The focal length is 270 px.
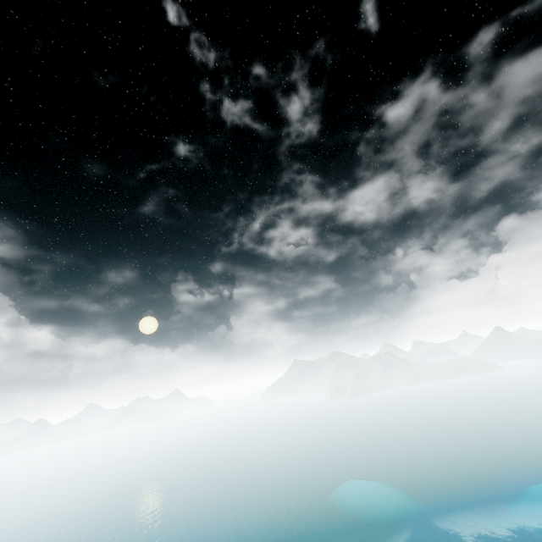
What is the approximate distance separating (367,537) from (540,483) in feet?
147

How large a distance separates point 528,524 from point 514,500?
34.8 feet

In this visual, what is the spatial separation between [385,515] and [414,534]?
22.5 ft

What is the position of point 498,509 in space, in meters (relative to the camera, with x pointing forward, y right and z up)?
(64.69, 54.28, -56.90)

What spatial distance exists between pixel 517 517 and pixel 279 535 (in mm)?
58511

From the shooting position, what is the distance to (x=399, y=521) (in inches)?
2633

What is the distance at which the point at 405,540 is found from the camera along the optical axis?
63031mm

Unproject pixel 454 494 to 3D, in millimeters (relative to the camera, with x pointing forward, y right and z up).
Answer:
(77812, 52645, -64074)

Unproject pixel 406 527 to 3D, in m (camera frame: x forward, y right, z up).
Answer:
(65.38, 32.79, -61.80)

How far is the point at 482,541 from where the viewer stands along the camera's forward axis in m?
56.3

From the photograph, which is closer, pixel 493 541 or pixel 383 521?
pixel 493 541

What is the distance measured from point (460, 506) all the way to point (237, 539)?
62.2m

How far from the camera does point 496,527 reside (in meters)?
57.4

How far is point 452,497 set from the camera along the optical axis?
76.1m

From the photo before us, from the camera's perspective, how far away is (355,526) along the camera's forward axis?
230 feet

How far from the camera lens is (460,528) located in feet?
201

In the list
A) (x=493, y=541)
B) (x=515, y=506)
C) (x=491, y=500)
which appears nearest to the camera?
(x=493, y=541)

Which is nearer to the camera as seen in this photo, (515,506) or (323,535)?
(515,506)

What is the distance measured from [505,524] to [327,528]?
4297 cm

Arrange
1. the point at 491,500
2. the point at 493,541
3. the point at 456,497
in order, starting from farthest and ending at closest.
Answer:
the point at 456,497 → the point at 491,500 → the point at 493,541

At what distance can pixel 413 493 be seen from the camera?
7900 centimetres

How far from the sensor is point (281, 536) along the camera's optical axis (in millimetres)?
76812
